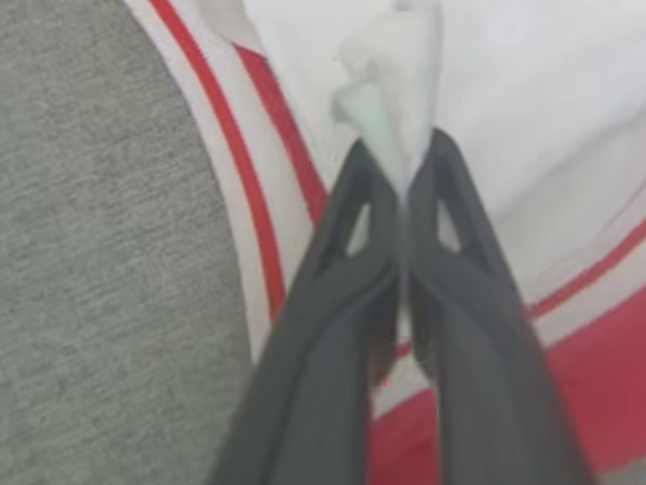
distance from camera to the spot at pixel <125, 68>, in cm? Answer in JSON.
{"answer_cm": 18}
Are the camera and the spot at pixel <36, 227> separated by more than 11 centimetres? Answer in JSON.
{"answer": true}
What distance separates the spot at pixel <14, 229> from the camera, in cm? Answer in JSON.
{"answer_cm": 17}
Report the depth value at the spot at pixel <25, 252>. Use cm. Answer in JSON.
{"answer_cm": 17}
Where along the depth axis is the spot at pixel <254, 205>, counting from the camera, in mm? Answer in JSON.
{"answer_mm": 167}
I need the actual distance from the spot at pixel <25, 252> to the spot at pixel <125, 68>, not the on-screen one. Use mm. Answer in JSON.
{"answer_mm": 44}
